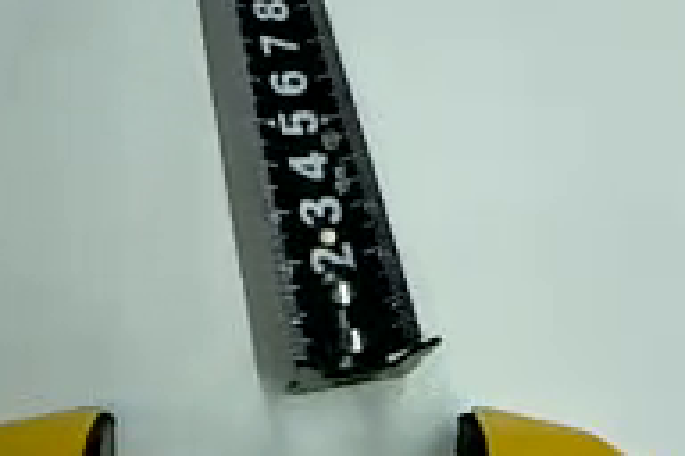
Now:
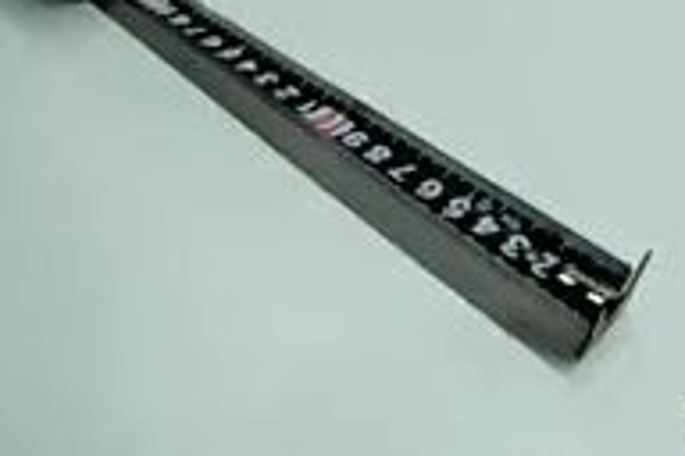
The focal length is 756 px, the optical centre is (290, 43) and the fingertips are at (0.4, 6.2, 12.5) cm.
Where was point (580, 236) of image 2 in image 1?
[395, 254]
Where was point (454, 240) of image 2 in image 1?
[257, 165]
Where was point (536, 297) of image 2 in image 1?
[287, 290]
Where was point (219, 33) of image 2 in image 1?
out of view
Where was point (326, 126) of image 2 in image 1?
out of view
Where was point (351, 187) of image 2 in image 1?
[219, 35]
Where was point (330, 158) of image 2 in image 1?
out of view
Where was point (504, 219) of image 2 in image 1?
[338, 171]
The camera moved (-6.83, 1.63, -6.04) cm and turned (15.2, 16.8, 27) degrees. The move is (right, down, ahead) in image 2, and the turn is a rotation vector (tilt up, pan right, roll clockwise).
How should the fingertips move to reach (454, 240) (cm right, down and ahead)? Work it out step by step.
Match in image 1: (257, 165)
Lens distortion: small
With the camera's turn undone = (257, 165) rotated by (-15.2, -16.8, -27) degrees = (140, 448)
Parallax in x = 140 − 454 = -314 px
Pixels from centre = 140 − 290 = -150 px
Depth = (focal length × move right − pixels from centre × move ahead) / parallax = (756 × (-6.83) − (-150) × (-6.04)) / (-314) = (-5163.48 − 906) / (-314) = -6069.48 / (-314) = 19.3 cm
Right of the camera ≈ 4.4 cm
Down from the camera ≈ 5.2 cm
From the fingertips = (right, down, depth) − fingertips = (4.4, 5.2, 19.3) − (0.4, 6.2, 12.5) = (4.0, -1.0, 6.8) cm
Is that point where the fingertips would close? no
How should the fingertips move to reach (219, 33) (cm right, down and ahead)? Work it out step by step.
Match in image 1: out of view, so can't triangulate
Depth by eye ≈ 27.0 cm
Right of the camera = (x − centre x) × depth / focal length = (219 − 290) × 27.0 / 756 = -2.5 cm
Down from the camera = (y − centre y) × depth / focal length = (33 − 43) × 27.0 / 756 = -0.4 cm
From the fingertips = (right, down, depth) − fingertips = (-2.5, -0.4, 27.0) − (0.4, 6.2, 12.5) = (-2.9, -6.6, 14.5) cm
Is that point where the fingertips would close? no
